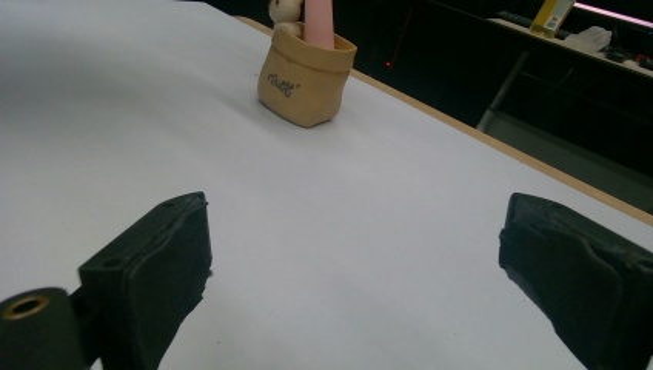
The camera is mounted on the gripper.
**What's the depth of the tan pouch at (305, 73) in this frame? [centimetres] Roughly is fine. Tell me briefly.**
Along the camera's viewing axis, the tan pouch at (305, 73) is 29 cm out.

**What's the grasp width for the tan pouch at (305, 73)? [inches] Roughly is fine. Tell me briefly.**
A grasp on the tan pouch at (305, 73) requires a jaw opening of about 3 in.

